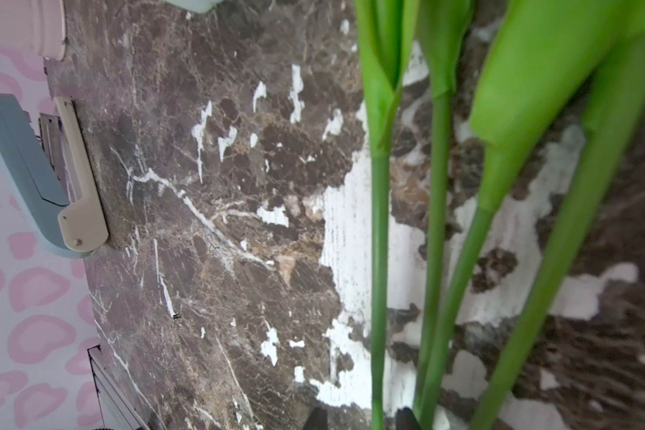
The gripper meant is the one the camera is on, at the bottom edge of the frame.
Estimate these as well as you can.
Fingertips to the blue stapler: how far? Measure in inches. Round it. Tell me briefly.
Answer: It measures 15 inches.
